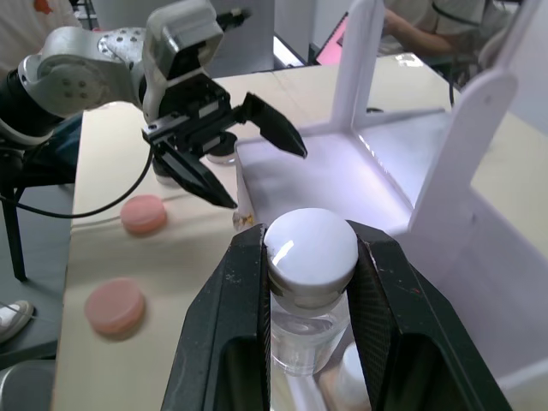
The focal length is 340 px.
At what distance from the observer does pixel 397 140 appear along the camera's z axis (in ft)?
1.155

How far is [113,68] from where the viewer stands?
27.8cm

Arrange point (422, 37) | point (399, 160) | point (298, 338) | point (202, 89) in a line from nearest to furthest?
point (298, 338) < point (202, 89) < point (399, 160) < point (422, 37)

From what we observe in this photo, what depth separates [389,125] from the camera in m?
0.377

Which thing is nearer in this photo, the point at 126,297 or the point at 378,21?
the point at 378,21

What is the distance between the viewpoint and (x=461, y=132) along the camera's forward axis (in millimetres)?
195

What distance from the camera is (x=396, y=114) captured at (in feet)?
1.246

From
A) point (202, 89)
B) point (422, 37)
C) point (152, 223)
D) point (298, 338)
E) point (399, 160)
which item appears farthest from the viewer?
point (422, 37)

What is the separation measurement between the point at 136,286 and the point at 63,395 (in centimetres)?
11.0

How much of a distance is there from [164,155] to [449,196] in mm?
213

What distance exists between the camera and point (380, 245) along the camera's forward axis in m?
0.077

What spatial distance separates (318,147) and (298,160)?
0.032 metres

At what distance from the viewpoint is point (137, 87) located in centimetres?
27.8

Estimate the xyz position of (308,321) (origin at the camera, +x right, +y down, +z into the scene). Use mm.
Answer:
(10, 33, 93)

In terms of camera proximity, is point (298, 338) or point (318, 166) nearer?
point (298, 338)

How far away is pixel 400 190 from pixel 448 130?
0.100 m

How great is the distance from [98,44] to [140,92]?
55mm

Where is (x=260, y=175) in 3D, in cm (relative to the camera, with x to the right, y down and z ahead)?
(-1.2, -2.5, 31.5)

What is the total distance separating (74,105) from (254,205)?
0.615 feet

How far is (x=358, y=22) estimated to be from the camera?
0.964 feet

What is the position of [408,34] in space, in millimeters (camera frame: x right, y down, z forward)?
(414, -516, 1024)

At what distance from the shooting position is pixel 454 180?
0.741 ft

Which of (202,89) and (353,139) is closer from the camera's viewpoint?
(202,89)
